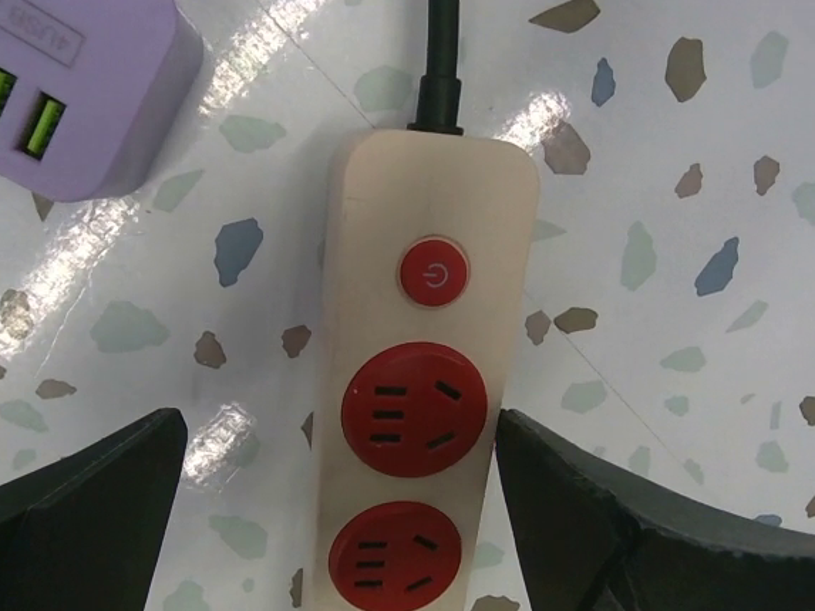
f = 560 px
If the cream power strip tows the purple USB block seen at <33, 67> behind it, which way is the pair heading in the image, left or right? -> right
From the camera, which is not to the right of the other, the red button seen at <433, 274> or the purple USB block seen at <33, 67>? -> the purple USB block
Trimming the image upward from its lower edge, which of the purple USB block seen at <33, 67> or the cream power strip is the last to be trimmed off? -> the purple USB block
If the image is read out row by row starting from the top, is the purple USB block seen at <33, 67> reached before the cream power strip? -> yes
